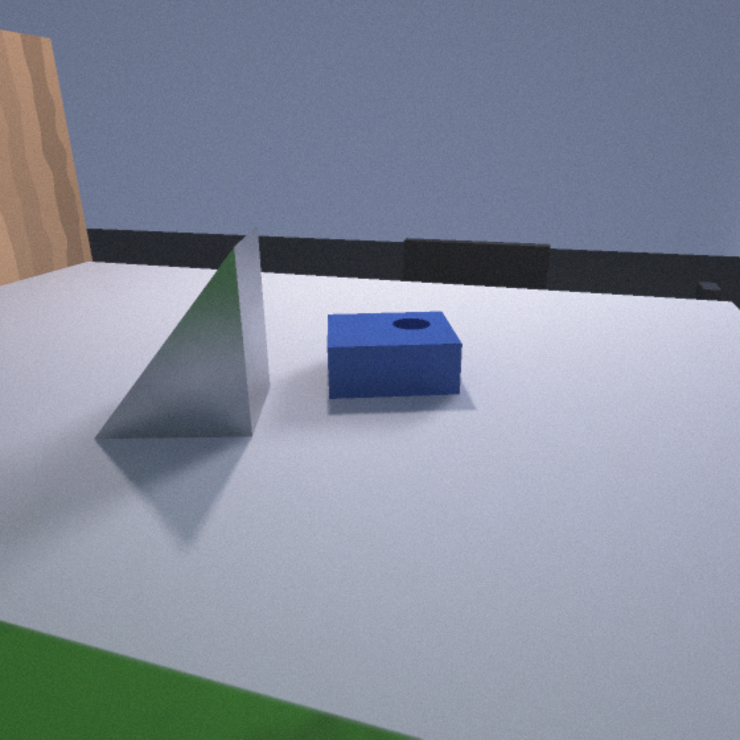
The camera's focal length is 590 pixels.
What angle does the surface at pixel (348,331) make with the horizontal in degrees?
0 deg
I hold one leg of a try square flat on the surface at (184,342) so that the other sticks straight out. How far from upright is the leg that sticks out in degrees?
90 deg
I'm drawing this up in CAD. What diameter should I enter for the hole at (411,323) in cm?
3.9 centimetres
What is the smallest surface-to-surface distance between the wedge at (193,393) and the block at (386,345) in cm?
6.0 centimetres
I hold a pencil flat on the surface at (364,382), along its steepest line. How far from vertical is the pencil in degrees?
0 deg
